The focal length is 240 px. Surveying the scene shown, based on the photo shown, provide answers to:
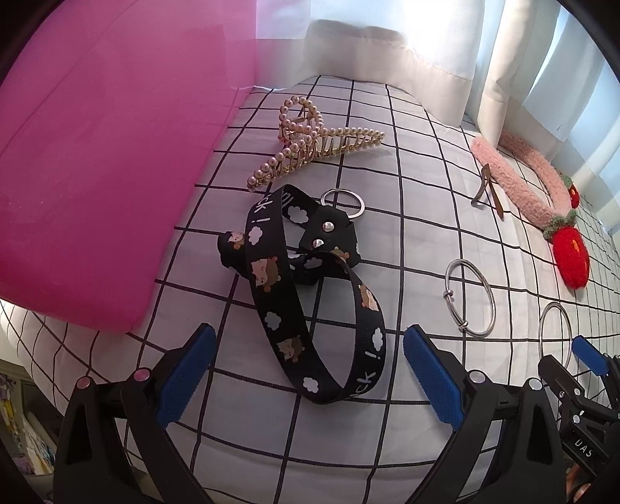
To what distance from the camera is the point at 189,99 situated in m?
0.110

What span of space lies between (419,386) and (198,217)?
0.564ft

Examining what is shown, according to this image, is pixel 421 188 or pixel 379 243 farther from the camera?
pixel 421 188

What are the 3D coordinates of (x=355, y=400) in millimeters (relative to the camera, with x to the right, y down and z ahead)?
(23, 71, 104)

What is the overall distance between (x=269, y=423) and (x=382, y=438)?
59 mm

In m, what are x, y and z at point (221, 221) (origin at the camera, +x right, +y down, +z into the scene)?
(-0.058, -0.025, 0.147)

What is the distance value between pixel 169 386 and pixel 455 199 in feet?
0.703

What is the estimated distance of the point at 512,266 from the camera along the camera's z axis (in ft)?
0.456

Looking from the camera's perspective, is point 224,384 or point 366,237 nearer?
point 224,384

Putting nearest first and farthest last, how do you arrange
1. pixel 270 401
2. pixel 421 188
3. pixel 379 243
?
1. pixel 270 401
2. pixel 379 243
3. pixel 421 188

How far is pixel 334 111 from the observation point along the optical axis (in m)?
0.206

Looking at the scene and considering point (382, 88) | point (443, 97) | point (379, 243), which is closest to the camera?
point (379, 243)

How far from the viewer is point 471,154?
196 millimetres

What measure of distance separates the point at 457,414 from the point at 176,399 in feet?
0.314

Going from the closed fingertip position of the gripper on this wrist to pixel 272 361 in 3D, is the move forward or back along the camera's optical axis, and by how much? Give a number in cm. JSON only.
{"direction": "back", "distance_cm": 1.9}

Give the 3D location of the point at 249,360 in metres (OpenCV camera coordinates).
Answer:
(-0.031, 0.051, 0.111)

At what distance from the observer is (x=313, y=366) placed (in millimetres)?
106

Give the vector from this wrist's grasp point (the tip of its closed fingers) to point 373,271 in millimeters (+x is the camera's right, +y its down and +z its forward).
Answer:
(37, -28, 5)

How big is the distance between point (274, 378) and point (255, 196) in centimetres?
11.5

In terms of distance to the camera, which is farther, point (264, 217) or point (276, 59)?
point (276, 59)

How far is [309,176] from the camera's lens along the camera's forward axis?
0.165 meters

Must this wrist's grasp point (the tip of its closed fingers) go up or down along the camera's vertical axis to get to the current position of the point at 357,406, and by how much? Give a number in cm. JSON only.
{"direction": "down", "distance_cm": 4.0}

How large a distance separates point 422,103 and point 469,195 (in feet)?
0.494

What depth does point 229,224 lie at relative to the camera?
5.73 inches

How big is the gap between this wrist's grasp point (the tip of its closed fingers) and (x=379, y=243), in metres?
0.064

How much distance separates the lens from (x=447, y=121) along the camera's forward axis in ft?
0.698

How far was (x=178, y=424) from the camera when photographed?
0.299ft
